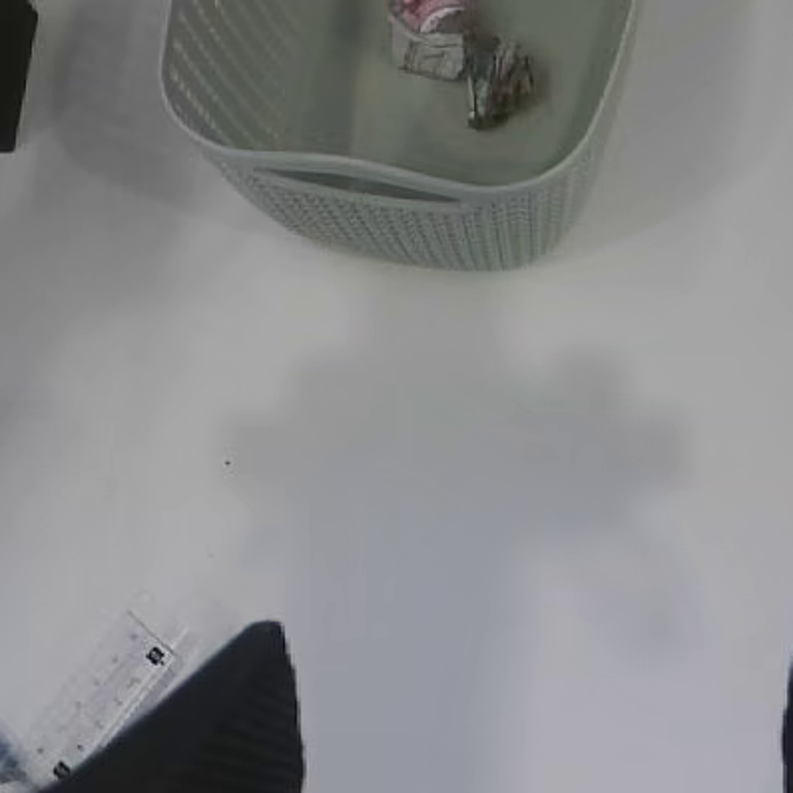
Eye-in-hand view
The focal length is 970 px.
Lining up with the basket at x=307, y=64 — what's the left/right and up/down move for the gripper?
Just 8.9 centimeters left and 4.6 centimeters up.
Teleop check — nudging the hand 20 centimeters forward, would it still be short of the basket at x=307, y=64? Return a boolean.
True
